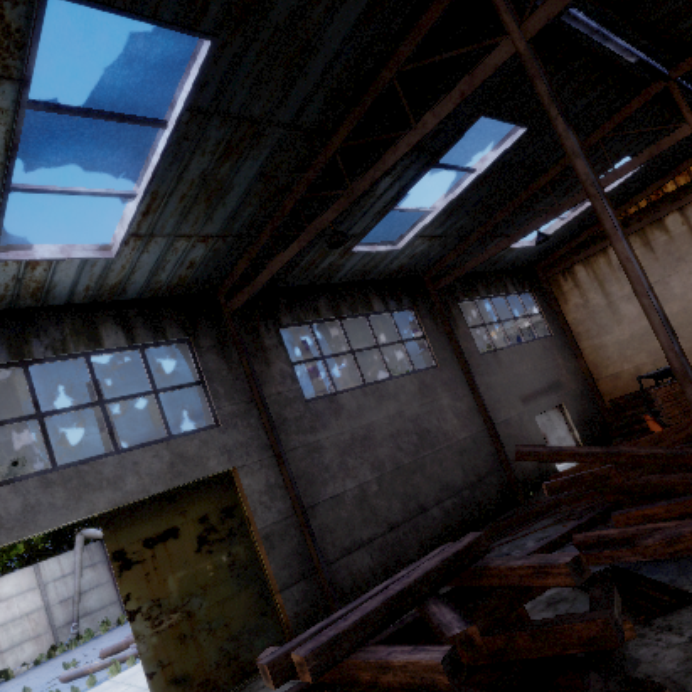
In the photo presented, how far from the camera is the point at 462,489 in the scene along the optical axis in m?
15.4

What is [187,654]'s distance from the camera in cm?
927

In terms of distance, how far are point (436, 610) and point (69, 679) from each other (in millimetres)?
15536

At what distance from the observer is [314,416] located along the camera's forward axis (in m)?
13.0

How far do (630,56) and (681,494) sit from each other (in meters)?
8.43

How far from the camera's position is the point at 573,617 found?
488 cm

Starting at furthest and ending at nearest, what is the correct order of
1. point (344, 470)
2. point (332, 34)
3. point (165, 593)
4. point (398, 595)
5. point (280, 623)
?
1. point (344, 470)
2. point (280, 623)
3. point (165, 593)
4. point (332, 34)
5. point (398, 595)

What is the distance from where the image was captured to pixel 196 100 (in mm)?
7366

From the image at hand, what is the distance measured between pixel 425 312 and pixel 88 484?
37.8 ft

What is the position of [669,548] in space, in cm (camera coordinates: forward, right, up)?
(838, 494, -313)

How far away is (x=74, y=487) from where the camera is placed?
900cm

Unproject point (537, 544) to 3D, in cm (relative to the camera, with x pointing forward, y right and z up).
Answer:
(1103, 390, -410)

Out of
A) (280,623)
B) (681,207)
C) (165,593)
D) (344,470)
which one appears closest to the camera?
(165,593)

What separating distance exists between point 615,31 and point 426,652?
11152mm

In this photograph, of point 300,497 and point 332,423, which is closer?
point 300,497

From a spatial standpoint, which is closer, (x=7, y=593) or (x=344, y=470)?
(x=344, y=470)

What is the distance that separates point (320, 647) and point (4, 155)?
6819 millimetres

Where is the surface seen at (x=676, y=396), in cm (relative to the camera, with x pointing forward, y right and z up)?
(1409, 832, -134)

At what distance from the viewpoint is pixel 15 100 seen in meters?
6.14

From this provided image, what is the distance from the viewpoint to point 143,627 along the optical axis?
354 inches

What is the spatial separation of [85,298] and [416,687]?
913cm

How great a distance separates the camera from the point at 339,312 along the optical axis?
15.0 meters

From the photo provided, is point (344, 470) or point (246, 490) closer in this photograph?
point (246, 490)
